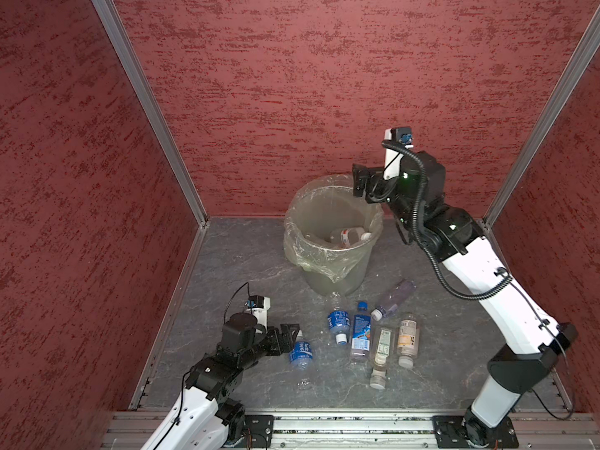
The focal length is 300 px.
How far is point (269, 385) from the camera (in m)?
0.84
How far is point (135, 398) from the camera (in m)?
0.86
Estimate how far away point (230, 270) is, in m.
1.08
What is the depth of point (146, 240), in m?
0.92
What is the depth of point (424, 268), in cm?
108.6
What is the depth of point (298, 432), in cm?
77.2
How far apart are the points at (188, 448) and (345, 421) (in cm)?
38.3
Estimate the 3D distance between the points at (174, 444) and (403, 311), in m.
0.70
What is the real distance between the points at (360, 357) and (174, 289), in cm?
71.3
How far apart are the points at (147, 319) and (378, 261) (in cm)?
77.9
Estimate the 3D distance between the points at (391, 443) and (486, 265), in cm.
55.0
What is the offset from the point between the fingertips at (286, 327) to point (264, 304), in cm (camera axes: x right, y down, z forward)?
-4.3, -7.7, -7.5
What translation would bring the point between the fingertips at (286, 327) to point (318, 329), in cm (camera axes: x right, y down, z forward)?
8.1, 3.7, 12.0
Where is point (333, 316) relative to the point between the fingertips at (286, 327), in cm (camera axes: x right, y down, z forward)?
13.0, -1.2, 8.4
